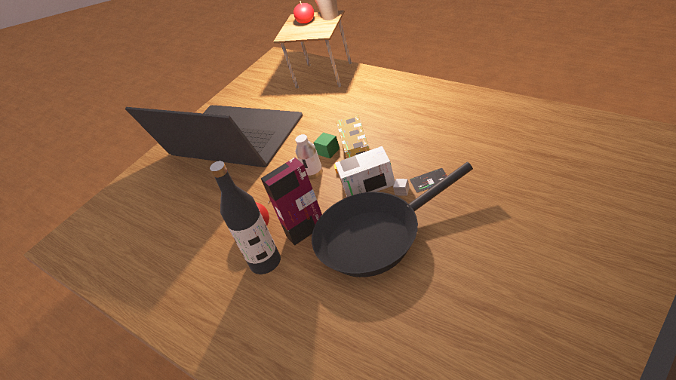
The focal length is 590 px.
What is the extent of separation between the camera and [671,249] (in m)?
1.144

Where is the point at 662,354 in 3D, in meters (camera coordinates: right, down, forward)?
(0.321, 0.163, 0.586)

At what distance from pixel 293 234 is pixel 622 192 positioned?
0.728 meters

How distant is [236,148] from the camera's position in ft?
5.208

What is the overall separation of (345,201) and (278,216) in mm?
163

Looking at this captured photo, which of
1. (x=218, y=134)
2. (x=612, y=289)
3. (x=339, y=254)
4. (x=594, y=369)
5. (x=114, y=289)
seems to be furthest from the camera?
(x=218, y=134)

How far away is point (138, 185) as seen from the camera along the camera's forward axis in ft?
5.619

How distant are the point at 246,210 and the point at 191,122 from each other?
0.428 m

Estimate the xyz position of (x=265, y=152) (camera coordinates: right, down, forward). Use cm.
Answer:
(-20.2, -10.5, 165.9)

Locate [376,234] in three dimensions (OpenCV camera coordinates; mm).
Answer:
(89, 101, 1350)

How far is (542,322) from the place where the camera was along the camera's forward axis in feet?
3.606

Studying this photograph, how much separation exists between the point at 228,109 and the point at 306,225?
2.135 feet

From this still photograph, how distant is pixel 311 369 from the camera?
1.143 meters

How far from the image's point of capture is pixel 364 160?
143.1cm

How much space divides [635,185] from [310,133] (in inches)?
33.36

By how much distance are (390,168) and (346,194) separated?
124 mm

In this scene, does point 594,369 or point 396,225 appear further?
point 396,225

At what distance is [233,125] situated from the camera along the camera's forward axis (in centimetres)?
147.5

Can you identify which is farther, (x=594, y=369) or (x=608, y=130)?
(x=608, y=130)

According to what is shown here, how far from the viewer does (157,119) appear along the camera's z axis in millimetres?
1595

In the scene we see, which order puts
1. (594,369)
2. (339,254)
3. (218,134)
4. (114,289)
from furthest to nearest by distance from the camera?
(218,134) > (114,289) > (339,254) > (594,369)

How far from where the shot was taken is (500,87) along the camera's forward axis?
2.663m
